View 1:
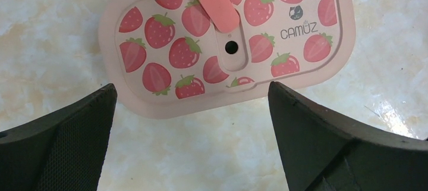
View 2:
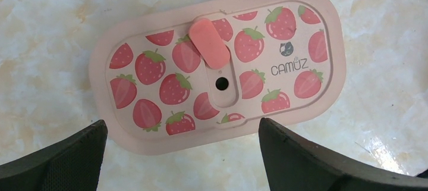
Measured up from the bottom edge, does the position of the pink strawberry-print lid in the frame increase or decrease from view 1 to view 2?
decrease

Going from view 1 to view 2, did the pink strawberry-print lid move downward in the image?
yes

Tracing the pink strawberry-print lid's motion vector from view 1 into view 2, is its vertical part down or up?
down

